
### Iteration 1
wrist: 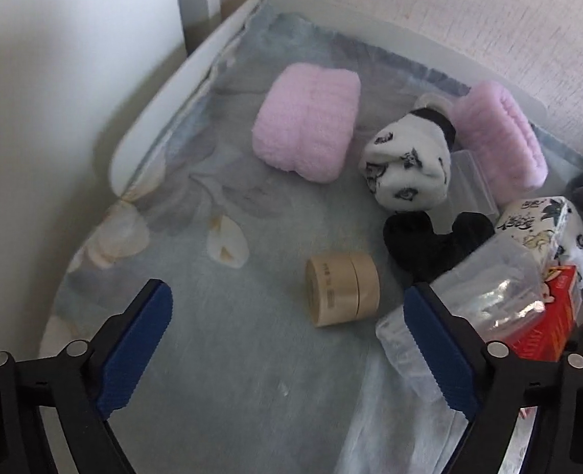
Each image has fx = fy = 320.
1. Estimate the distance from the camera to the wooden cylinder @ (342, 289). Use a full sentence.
The camera sees the wooden cylinder @ (342, 289) at a depth of 147 millimeters.

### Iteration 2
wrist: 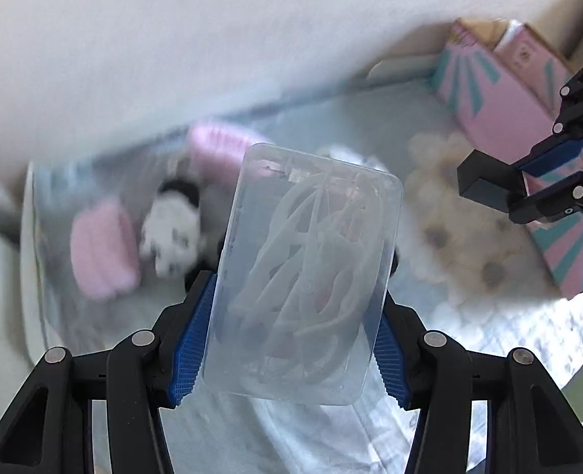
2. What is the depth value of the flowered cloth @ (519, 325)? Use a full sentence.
Looking through the camera, the flowered cloth @ (519, 325) is about 235 millimeters away.
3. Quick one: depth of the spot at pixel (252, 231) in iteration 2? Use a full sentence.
Relative to the camera, the spot at pixel (252, 231) in iteration 2 sits at a depth of 103 millimeters.
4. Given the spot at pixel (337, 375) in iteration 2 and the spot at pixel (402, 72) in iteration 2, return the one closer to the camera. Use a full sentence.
Comparing the spot at pixel (337, 375) in iteration 2 and the spot at pixel (402, 72) in iteration 2, the smaller distance from the camera belongs to the spot at pixel (337, 375) in iteration 2.
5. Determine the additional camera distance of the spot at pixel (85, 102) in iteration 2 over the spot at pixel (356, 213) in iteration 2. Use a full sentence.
From the camera, the spot at pixel (85, 102) in iteration 2 is more distant than the spot at pixel (356, 213) in iteration 2 by 108 millimeters.
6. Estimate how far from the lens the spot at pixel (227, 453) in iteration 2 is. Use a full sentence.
The spot at pixel (227, 453) in iteration 2 appears at a camera distance of 197 millimeters.
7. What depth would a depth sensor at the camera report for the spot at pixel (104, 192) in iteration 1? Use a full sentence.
From the look of it, the spot at pixel (104, 192) in iteration 1 is 190 millimeters from the camera.
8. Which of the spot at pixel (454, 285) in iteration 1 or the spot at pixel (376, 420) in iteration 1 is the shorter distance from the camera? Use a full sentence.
Checking the spot at pixel (454, 285) in iteration 1 against the spot at pixel (376, 420) in iteration 1, the one with less depth is the spot at pixel (454, 285) in iteration 1.
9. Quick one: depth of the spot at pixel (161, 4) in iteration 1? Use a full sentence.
The distance from the camera to the spot at pixel (161, 4) in iteration 1 is 164 millimeters.
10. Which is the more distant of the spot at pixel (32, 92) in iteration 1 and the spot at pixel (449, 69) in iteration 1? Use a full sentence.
Of the spot at pixel (32, 92) in iteration 1 and the spot at pixel (449, 69) in iteration 1, the one sitting further away is the spot at pixel (449, 69) in iteration 1.
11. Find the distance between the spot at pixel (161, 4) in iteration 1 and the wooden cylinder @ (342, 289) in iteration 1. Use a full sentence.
From the spot at pixel (161, 4) in iteration 1 to the wooden cylinder @ (342, 289) in iteration 1 it is 222 millimeters.
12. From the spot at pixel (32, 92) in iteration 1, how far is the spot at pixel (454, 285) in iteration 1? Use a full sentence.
The spot at pixel (32, 92) in iteration 1 and the spot at pixel (454, 285) in iteration 1 are 223 millimeters apart.
